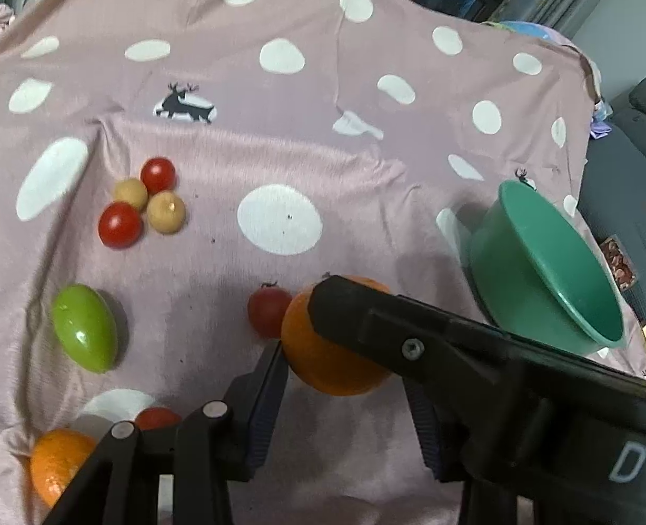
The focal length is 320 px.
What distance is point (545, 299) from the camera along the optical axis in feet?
0.66

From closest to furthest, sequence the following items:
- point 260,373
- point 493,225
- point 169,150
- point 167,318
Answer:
point 260,373 < point 167,318 < point 169,150 < point 493,225

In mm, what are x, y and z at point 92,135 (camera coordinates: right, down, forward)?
(-175, -95, 183)

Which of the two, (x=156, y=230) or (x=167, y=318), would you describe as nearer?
(x=167, y=318)

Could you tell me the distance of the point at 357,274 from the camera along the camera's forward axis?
0.791 feet

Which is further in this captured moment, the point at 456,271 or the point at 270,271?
the point at 456,271

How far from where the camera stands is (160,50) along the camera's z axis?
0.34m

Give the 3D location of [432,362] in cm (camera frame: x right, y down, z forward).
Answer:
(2.4, 2.2, 6.5)

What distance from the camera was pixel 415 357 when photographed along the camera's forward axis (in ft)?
0.23

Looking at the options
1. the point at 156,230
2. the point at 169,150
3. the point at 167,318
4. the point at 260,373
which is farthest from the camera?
the point at 169,150

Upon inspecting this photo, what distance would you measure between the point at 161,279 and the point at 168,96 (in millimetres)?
231

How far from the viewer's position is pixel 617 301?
0.25m

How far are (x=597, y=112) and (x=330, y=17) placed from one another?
0.76 m

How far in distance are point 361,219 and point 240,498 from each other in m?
0.23

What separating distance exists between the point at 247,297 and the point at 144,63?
0.36m

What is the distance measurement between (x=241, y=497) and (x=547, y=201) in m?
0.41

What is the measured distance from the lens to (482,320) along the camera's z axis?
0.820ft

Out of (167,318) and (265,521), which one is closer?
(265,521)

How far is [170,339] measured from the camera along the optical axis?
0.16m

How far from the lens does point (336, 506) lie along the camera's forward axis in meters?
0.13

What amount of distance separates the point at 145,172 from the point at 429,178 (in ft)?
1.00

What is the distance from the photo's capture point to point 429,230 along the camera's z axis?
261mm

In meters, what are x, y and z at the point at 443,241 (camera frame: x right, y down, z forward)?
(0.099, -0.018, 0.253)
